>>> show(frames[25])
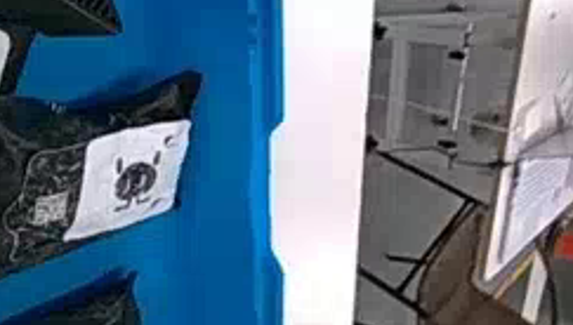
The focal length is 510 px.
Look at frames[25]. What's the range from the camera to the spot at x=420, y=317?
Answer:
Approximately 1.47 meters.
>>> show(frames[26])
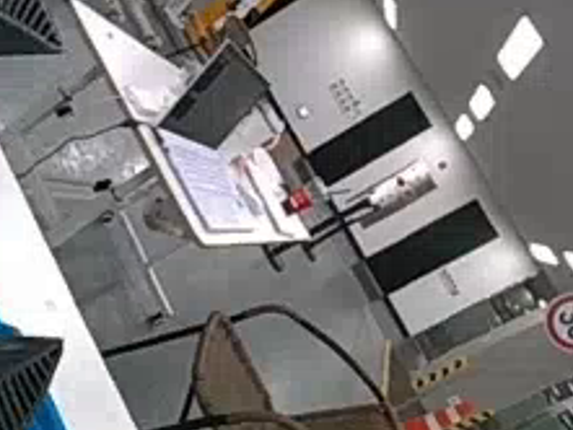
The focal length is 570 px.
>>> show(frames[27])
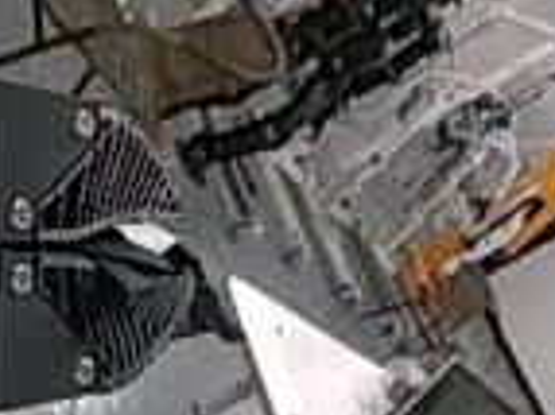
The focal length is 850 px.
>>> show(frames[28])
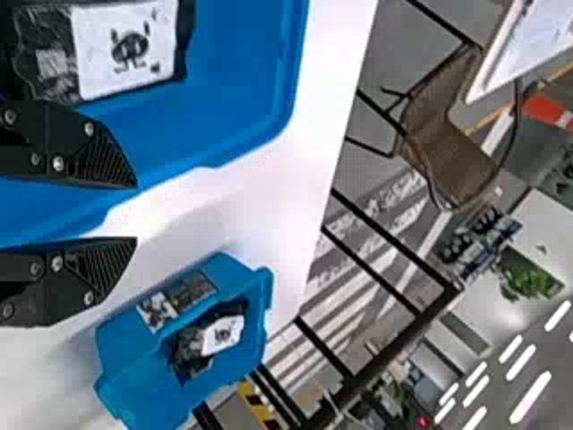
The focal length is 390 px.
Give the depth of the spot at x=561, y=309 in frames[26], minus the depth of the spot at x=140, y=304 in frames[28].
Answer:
3.95 meters.
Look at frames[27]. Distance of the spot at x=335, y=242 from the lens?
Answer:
Approximately 5.06 meters.
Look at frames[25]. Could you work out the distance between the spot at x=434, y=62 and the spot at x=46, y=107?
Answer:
Approximately 2.05 meters.
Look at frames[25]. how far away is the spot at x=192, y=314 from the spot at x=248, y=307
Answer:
Approximately 0.05 meters.
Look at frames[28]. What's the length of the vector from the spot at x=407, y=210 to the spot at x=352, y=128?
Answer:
Approximately 2.11 meters.
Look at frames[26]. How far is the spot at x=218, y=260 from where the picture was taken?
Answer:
Approximately 3.56 meters.
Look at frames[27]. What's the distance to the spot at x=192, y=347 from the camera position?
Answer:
Approximately 2.78 meters.
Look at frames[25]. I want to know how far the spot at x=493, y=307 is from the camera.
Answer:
Approximately 1.83 meters.
